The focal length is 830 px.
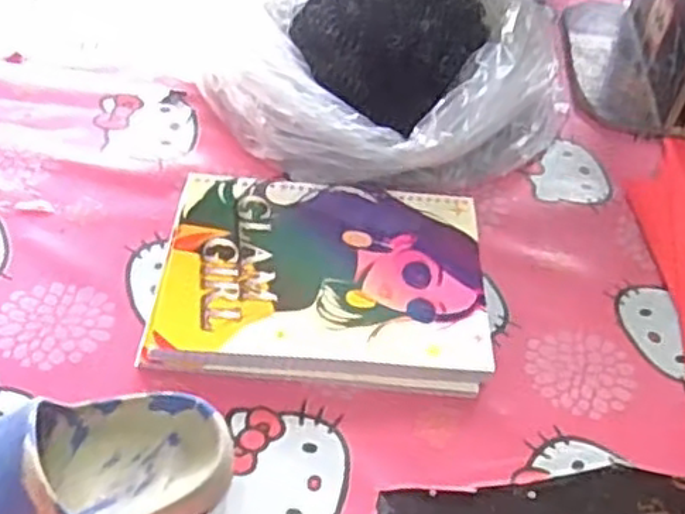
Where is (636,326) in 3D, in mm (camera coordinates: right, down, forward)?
(193, 46, 538)

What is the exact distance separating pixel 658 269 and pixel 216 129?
33.9 centimetres

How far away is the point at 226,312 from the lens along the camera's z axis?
1.618ft

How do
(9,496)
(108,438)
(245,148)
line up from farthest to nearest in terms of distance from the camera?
(245,148) → (108,438) → (9,496)

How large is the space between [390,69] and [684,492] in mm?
333

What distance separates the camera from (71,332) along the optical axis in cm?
49.7

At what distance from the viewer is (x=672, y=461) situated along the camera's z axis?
47.1cm

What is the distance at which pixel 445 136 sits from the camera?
554 millimetres

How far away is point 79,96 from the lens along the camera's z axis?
2.105ft

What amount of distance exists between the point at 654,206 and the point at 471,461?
0.269 metres

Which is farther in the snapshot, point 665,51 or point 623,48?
point 623,48

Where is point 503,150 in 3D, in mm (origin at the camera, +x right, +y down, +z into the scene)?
(121, -80, 612)

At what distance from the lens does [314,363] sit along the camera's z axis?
1.597 feet

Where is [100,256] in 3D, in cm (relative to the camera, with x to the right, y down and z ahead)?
(-15.5, -0.1, 53.6)

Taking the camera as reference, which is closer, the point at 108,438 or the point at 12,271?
the point at 108,438

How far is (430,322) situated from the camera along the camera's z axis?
0.499m

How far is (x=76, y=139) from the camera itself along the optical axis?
0.611 m

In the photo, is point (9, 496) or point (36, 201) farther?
point (36, 201)

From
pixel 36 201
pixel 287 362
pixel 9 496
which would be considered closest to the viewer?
pixel 9 496

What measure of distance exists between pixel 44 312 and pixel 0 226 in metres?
0.082

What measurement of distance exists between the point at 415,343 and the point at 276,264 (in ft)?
0.339

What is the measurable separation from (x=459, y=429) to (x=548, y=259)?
0.159 meters

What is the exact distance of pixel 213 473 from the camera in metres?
0.423
